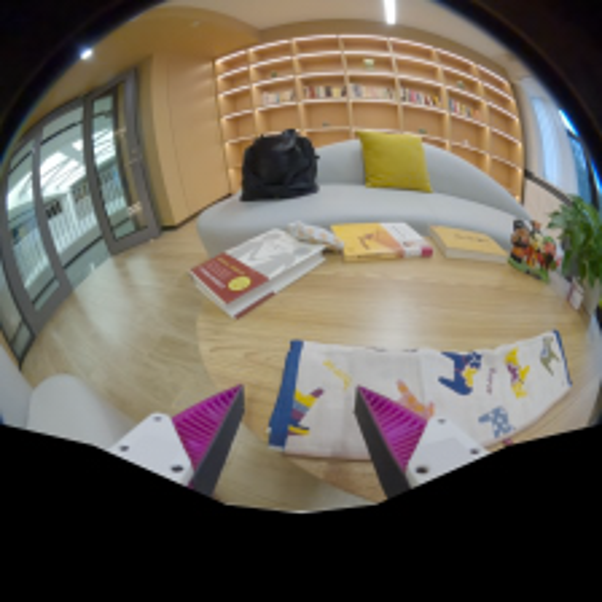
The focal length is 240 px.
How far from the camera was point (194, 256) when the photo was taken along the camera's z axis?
160.1 centimetres

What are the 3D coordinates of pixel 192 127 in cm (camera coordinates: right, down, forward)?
(-119.5, -188.6, 181.6)

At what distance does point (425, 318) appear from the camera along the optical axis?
1.031 feet

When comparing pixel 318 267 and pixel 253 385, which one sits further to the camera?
pixel 318 267

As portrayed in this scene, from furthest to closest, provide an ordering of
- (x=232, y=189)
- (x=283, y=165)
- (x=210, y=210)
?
(x=232, y=189) → (x=210, y=210) → (x=283, y=165)

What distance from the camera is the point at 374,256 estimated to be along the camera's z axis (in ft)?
1.447

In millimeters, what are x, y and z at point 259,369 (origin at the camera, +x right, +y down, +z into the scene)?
(-51, 84, 275)

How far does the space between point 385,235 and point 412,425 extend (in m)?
0.469

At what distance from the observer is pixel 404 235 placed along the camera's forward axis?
0.492 metres

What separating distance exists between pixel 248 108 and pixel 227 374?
3.281 m

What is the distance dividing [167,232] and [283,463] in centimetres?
242.0

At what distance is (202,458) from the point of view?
0.072m

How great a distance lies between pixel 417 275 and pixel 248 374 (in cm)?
33.8

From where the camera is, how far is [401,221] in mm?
815

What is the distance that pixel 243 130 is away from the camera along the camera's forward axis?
8.062ft

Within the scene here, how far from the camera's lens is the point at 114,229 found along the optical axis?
6.097 feet

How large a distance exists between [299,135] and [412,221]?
2.285 feet

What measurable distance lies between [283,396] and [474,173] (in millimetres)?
1699

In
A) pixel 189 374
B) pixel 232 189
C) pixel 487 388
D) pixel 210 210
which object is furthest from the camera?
pixel 232 189

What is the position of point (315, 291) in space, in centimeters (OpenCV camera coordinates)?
(2.4, -1.4, 38.5)

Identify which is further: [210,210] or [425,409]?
[210,210]

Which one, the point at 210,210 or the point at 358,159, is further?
the point at 358,159

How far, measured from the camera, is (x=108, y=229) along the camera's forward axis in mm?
1755
